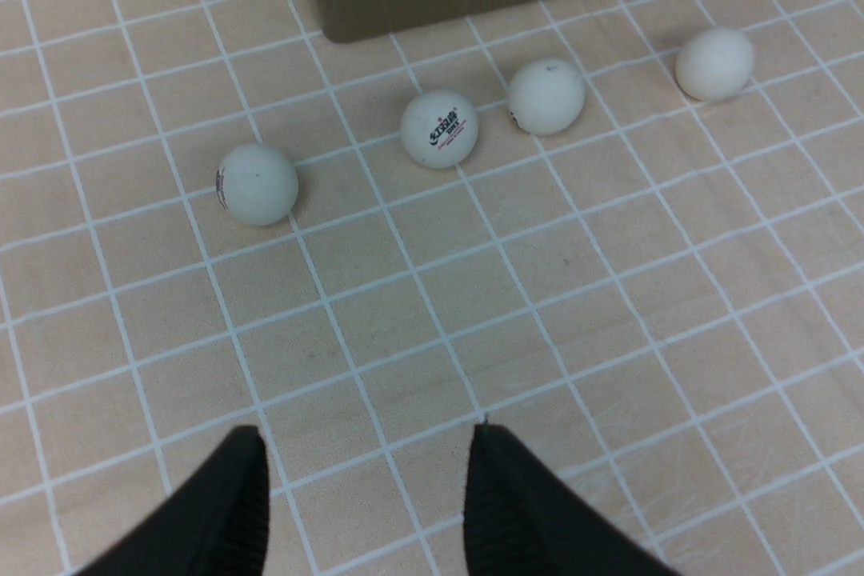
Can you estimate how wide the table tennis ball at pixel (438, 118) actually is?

About 3.9 cm.

